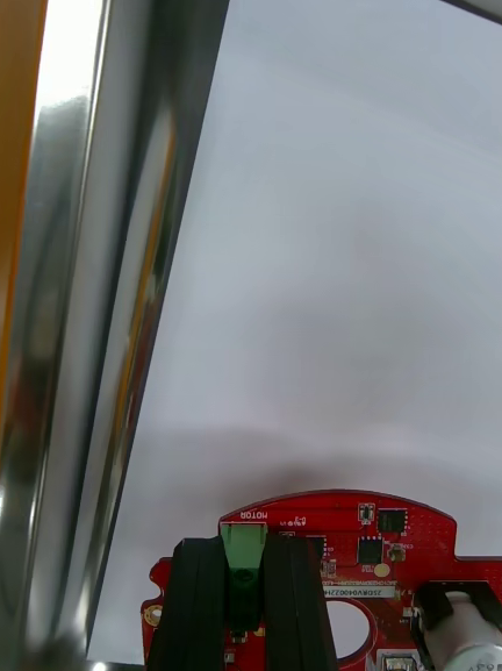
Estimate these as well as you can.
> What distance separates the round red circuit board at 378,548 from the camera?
around 4.6 in
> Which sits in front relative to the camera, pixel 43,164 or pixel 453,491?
pixel 43,164
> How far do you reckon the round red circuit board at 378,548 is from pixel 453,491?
around 1.7 in
